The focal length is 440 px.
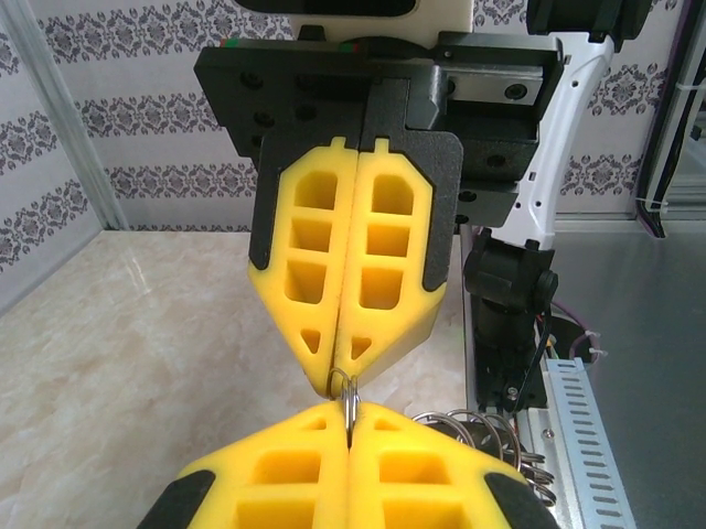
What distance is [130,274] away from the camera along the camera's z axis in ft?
2.404

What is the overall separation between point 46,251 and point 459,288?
0.742 metres

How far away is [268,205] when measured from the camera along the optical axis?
4.52 inches

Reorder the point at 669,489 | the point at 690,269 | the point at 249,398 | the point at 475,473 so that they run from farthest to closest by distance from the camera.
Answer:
the point at 690,269
the point at 249,398
the point at 669,489
the point at 475,473

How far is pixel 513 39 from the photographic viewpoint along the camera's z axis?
0.121 metres

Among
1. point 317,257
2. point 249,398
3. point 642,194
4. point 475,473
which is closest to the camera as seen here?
point 475,473

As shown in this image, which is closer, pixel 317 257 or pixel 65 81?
pixel 317 257

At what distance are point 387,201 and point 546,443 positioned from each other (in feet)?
1.290

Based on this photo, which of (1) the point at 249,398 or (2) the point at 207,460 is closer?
(2) the point at 207,460

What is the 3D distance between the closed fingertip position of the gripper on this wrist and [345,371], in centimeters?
1.6

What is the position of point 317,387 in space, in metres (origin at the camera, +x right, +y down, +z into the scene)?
(-0.007, 0.030, 0.108)

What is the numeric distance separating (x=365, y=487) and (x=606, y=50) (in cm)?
44.1

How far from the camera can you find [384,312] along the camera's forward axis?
108 mm

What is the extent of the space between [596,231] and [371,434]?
2.443 ft

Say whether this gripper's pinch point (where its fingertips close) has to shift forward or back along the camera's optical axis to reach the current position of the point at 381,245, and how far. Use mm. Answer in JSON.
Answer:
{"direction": "forward", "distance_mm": 21}

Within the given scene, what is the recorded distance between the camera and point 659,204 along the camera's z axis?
2.207 feet

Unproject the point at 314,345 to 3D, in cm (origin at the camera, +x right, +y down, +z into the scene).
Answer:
(-0.8, 2.0, 11.2)

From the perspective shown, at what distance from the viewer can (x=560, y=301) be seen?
0.575 m

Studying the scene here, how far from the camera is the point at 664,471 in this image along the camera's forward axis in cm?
38.4

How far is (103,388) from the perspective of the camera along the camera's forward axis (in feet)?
1.741

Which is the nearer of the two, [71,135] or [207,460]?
[207,460]

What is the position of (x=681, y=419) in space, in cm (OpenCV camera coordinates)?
(33.0, 14.9, 42.2)

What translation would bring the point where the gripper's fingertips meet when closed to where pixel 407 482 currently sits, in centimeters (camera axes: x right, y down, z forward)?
(1.0, 0.2, -2.0)

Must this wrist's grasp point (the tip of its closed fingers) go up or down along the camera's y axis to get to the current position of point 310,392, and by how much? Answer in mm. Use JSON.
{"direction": "down", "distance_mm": 108}

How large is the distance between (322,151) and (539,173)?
1.159 feet

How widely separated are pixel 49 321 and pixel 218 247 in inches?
11.12

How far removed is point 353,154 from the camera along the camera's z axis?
114 mm
